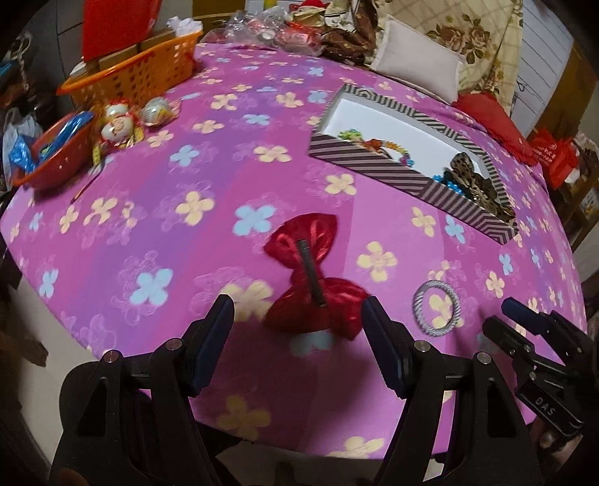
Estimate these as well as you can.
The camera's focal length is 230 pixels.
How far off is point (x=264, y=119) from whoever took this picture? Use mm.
307 millimeters
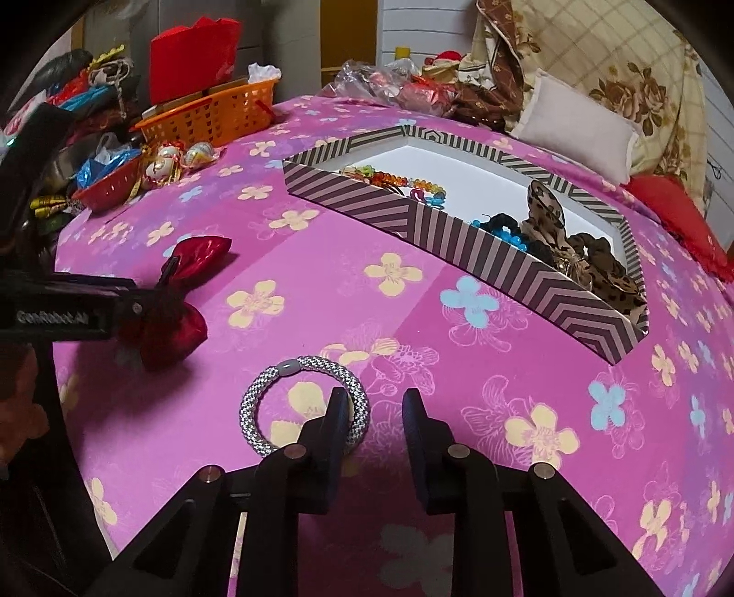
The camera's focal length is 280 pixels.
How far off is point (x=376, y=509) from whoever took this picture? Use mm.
100 millimeters
